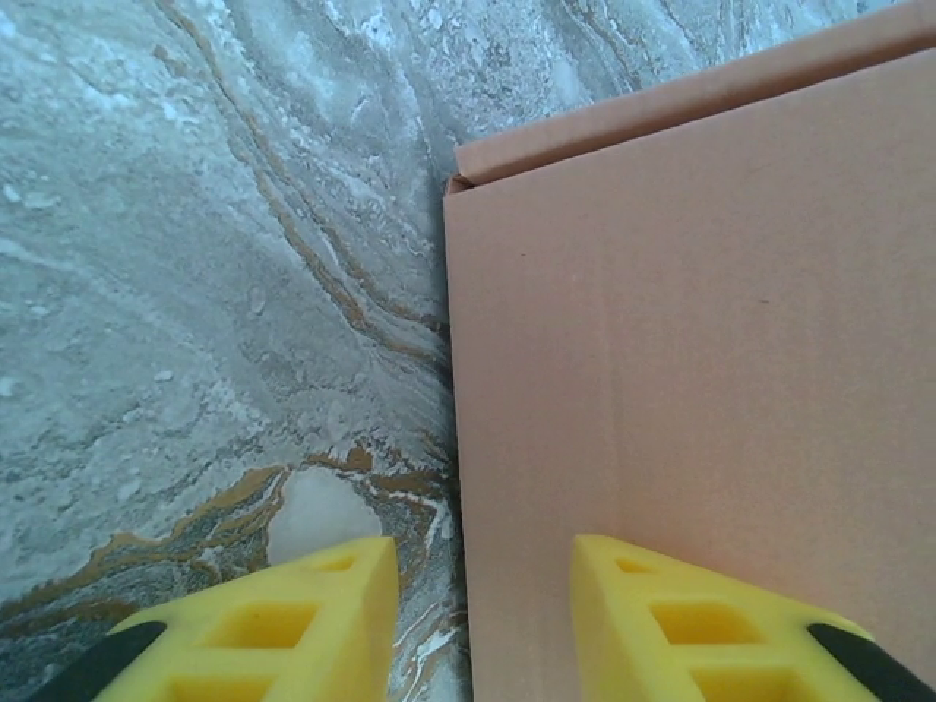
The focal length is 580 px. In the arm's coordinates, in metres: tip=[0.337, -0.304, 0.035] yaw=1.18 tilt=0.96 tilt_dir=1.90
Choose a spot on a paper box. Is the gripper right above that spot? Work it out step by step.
Paper box: pixel (688, 322)
Going straight down, the gripper lands at: (403, 549)
Error right in the picture ≈ 0.010 m
Error up in the picture ≈ 0.039 m
Picture right, in the arm's axes = (cos(yaw), sin(yaw)) = (cos(1.18), sin(1.18)) = (0.381, 0.925)
Picture up, in the arm's axes = (-sin(yaw), cos(yaw)) = (-0.925, 0.381)
Move = error right × picture right + error up × picture up = 0.010 × (0.381, 0.925) + 0.039 × (-0.925, 0.381) = (-0.032, 0.024) m
Goal = tip + move = (0.337, -0.304) + (-0.032, 0.024) = (0.305, -0.280) m
Distance to move = √((-0.032)² + 0.024²) = 0.040 m
Lined up (within 0.02 m)? 0.040 ≥ 0.02, so no
